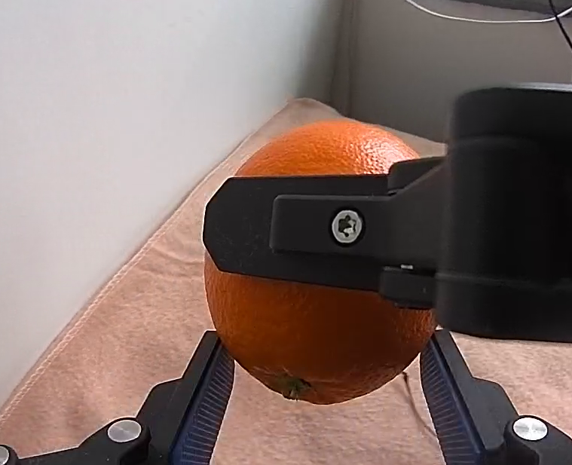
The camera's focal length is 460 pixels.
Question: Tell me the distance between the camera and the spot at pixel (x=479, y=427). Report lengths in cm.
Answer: 7.4 cm

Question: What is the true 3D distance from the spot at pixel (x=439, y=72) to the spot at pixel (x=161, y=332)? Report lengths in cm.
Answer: 44.4 cm

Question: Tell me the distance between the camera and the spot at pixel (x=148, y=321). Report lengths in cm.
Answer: 21.4 cm

